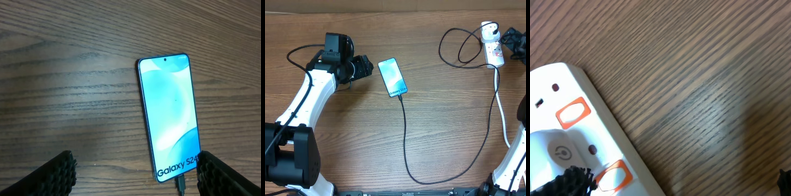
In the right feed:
the socket @ [605, 143] depth value: 12.9 centimetres
lateral move to align with the socket @ [605, 143]: Left by 5.5 centimetres
